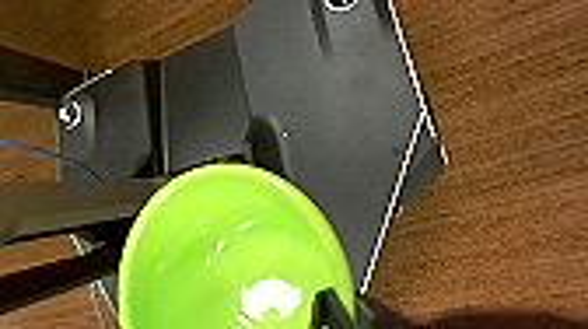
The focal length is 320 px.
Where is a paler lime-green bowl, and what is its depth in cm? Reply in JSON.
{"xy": [232, 253], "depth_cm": 17.7}
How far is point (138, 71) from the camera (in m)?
0.562
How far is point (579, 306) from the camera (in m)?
0.529
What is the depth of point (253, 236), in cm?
17.6
